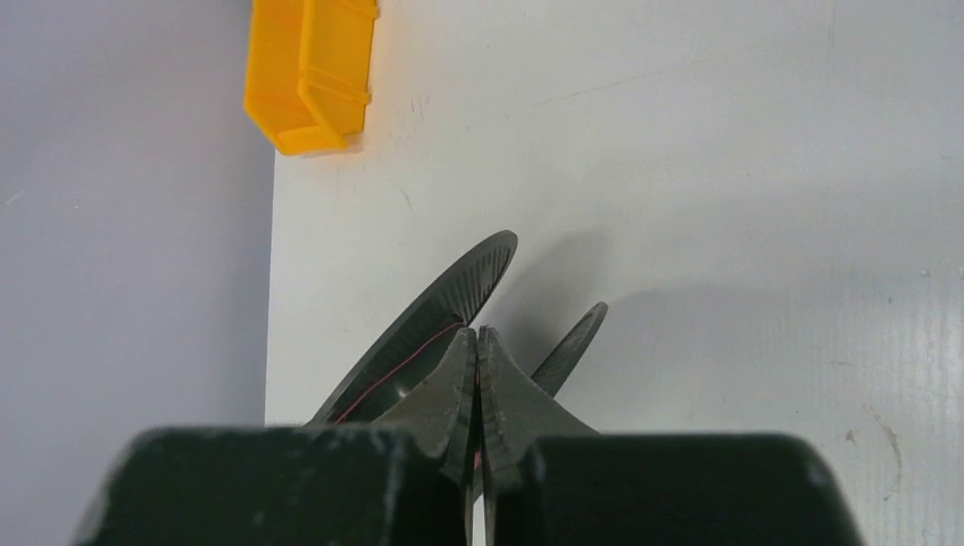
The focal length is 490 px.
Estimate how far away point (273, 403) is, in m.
0.60
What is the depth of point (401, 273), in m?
0.46
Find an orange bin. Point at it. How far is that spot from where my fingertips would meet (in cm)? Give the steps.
Where the fingertips would meet: at (478, 336), depth ≈ 14.9 cm
Orange bin: at (309, 54), depth ≈ 44.6 cm
Ahead = object depth - fingertip depth = 44.6 - 14.9 = 29.7 cm
Right of the fingertips ≈ -15.7 cm
Down from the fingertips ≈ -22.2 cm
Straight-line distance = sqrt(ahead^2 + right^2 + down^2) = sqrt(29.7^2 + (-15.7)^2 + (-22.2)^2) = 40.3 cm
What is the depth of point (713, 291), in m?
0.29
